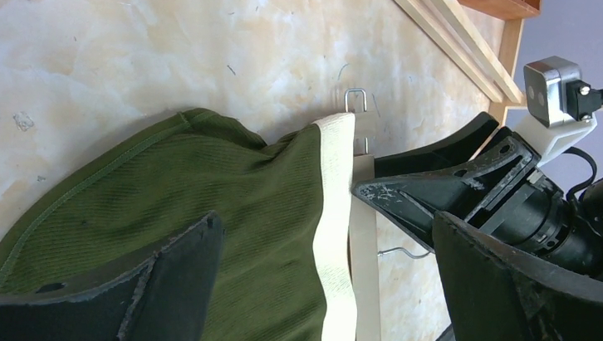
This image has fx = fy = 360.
I need to know if point (193,163) is closer than 30 centimetres to the camera. Reply YES or NO. -> YES
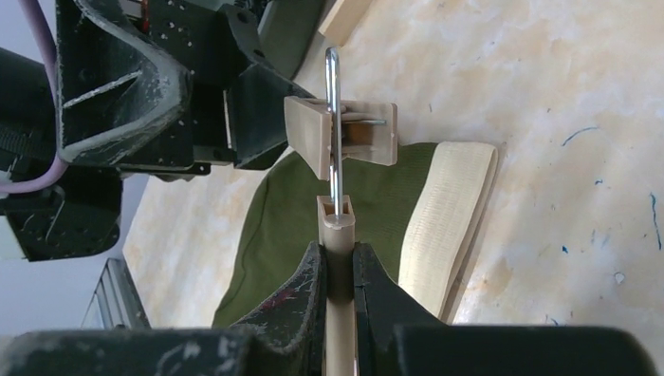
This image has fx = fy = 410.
I need to know if point (352,63) is closer than 20 centimetres to the camera. Reply YES or NO. -> NO
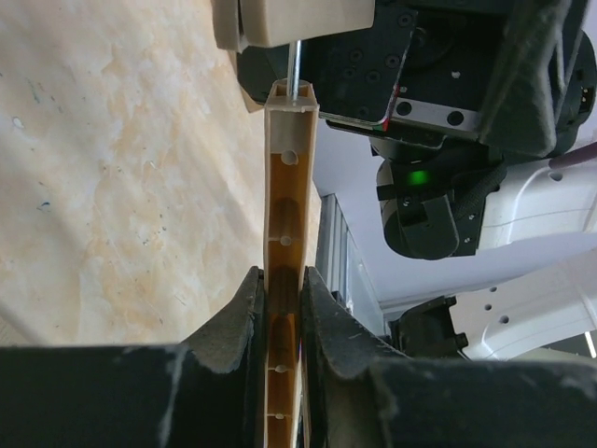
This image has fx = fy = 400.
I need to know if point (303,189) is closer than 4 centimetres to the camera. Reply YES or NO. -> NO
